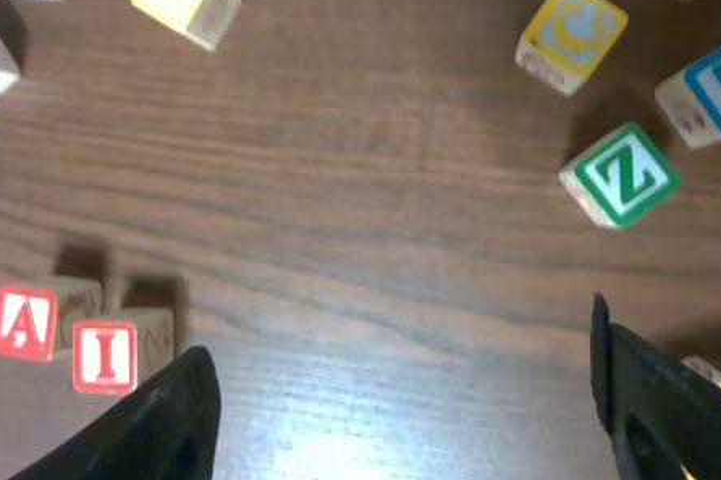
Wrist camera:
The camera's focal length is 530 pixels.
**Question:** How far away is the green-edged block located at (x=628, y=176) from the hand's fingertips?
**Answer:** about 5.5 in

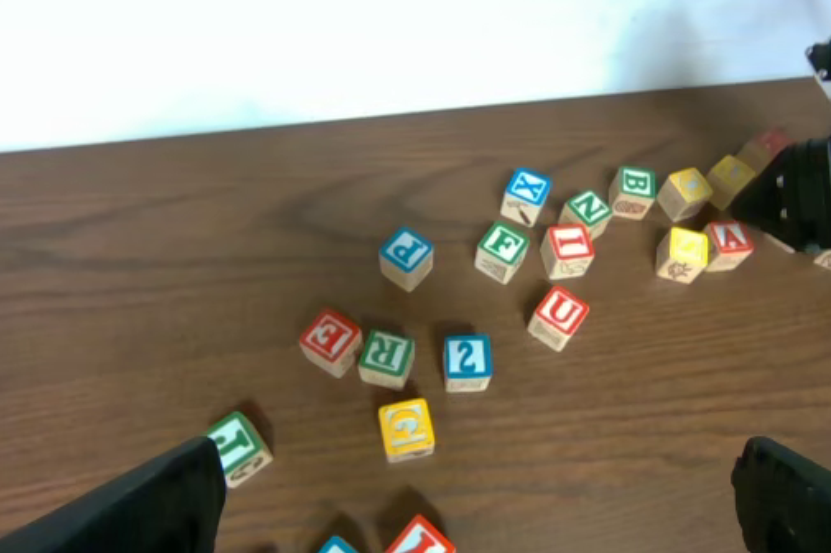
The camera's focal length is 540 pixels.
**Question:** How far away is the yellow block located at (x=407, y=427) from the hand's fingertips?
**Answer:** about 9.6 in

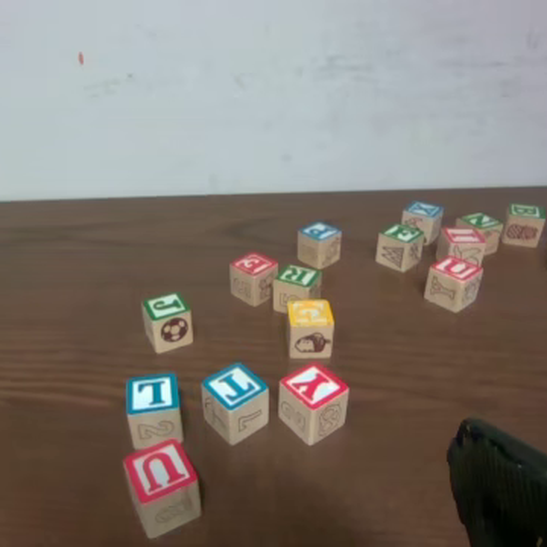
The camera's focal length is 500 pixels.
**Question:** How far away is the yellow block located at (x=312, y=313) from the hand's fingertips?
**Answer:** about 10.4 in

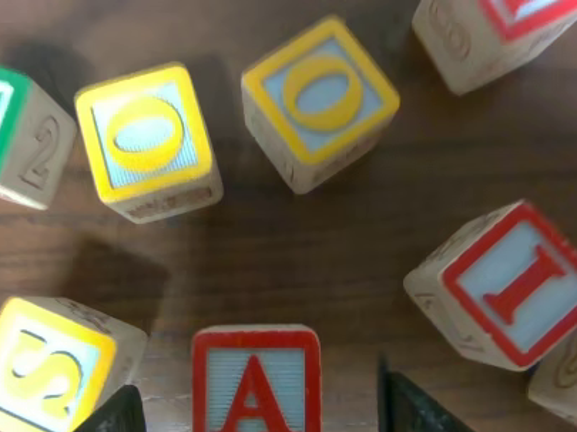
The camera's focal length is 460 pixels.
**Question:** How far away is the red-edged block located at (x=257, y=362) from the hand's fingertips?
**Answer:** about 0.6 in

